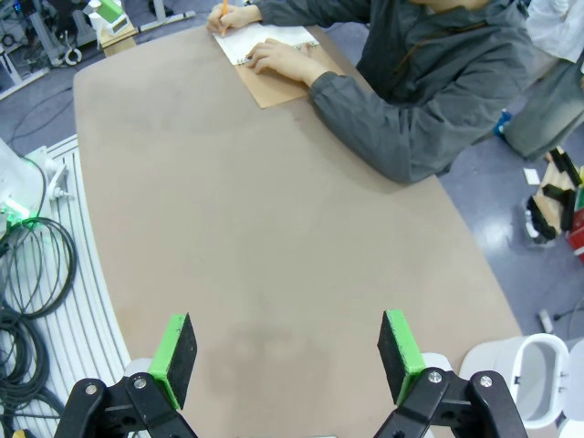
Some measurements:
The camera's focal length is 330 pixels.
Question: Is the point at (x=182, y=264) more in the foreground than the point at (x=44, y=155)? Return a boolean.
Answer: True

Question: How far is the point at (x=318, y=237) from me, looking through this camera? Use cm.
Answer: About 51.1 centimetres

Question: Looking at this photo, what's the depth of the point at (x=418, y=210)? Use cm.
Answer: About 54.8 centimetres

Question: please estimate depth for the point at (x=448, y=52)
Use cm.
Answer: About 50.7 centimetres

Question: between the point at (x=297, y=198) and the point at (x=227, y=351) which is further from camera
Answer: The point at (x=297, y=198)

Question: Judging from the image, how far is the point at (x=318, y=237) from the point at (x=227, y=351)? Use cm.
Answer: About 21.8 centimetres

